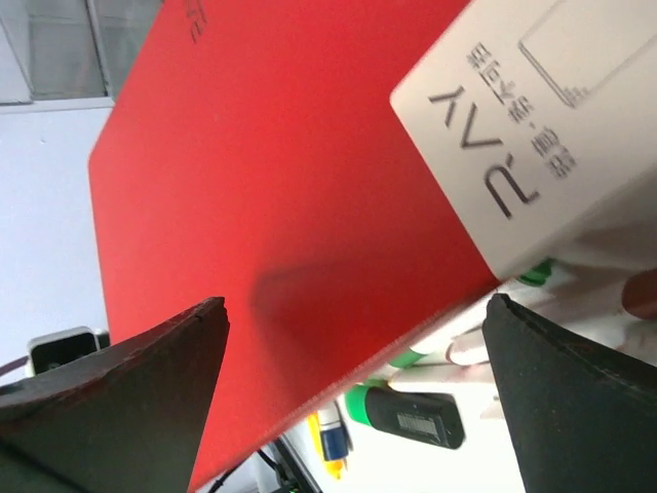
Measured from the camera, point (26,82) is 330 mm away.
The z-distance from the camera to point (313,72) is 150 mm.
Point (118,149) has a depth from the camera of 272 mm.
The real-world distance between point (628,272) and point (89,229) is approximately 680 mm.
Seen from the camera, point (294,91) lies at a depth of 157 mm.
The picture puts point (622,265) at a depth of 124 mm.
